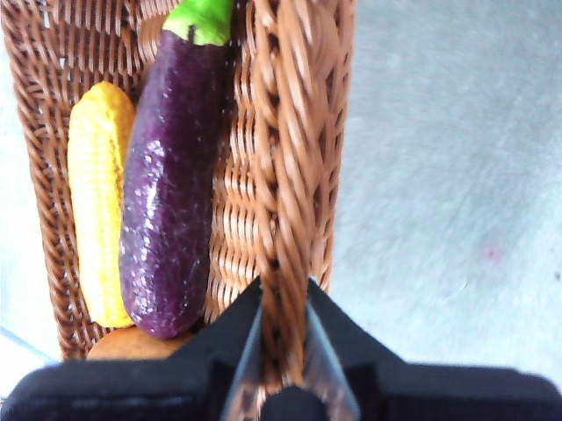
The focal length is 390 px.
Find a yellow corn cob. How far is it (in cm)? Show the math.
Location: (99, 201)
Edges: (99, 325), (101, 81)
Span in pixels = sqrt((101 - 99)^2 + (325 - 81)^2) = 244 px
Physical span ≈ 12.8 cm
Distance from the camera = focal length * physical span / span in pixels = 390 * 12.8 / 244 = 20.5 cm
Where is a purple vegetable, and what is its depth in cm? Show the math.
Location: (167, 219)
Edges: (125, 162), (212, 171)
Span in pixels = sqrt((212 - 125)^2 + (171 - 162)^2) = 87 px
Physical span ≈ 3.8 cm
Distance from the camera = focal length * physical span / span in pixels = 390 * 3.8 / 87 = 17.0 cm
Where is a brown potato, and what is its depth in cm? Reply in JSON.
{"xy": [132, 343], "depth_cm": 20.8}
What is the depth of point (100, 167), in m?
0.198
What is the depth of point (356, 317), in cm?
30.0
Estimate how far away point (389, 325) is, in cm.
29.0
